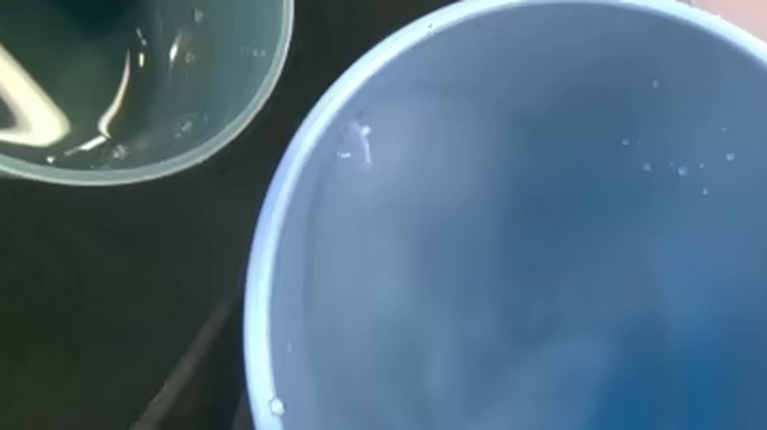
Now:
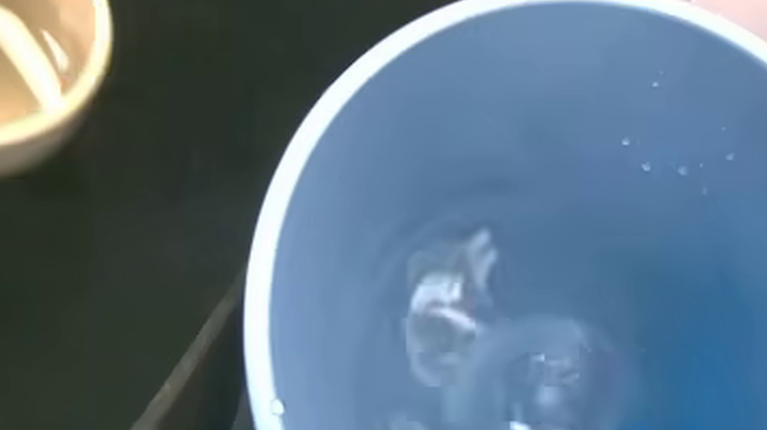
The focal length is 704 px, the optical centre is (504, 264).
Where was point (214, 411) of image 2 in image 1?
on the gripper
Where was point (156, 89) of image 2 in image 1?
out of view
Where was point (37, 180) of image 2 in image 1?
out of view
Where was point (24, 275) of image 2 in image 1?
out of view
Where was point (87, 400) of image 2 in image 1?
out of view
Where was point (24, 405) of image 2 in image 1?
out of view
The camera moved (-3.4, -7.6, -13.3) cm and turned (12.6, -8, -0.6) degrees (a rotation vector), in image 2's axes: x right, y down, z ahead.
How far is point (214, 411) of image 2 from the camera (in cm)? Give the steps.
Match in image 1: it moves with the camera, so can't triangulate
Depth ≈ 8.1 cm
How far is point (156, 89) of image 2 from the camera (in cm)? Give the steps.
Match in image 1: out of view, so can't triangulate
Depth ≈ 30.8 cm
